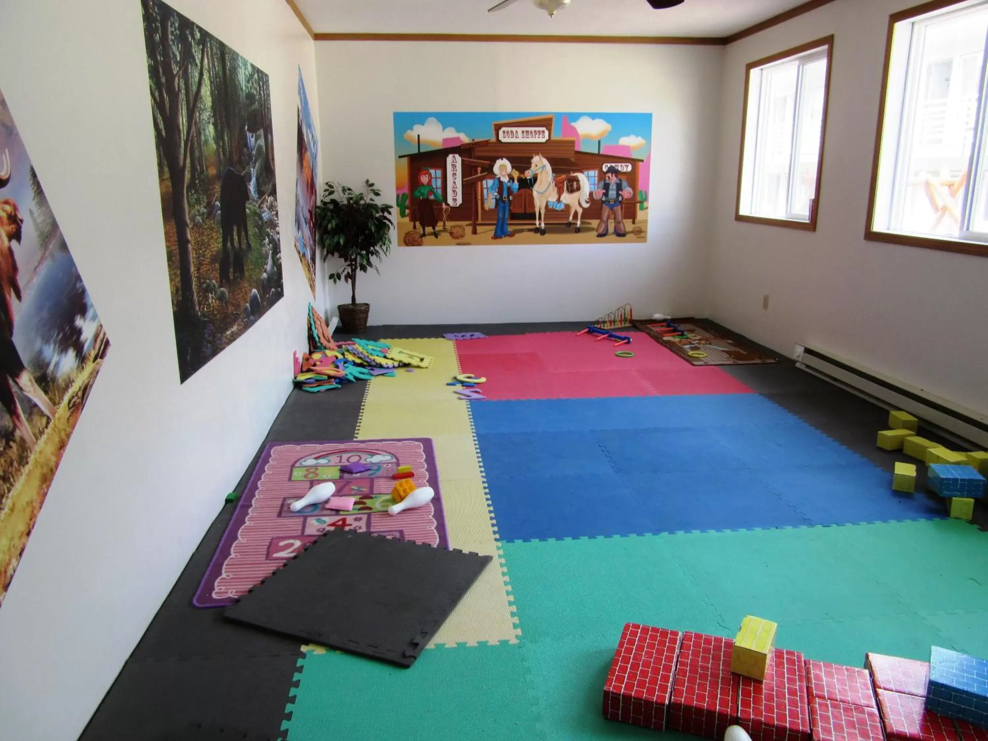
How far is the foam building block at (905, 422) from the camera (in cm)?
420.7
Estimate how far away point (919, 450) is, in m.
3.904
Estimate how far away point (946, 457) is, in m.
3.686
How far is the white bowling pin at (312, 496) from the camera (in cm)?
333.8
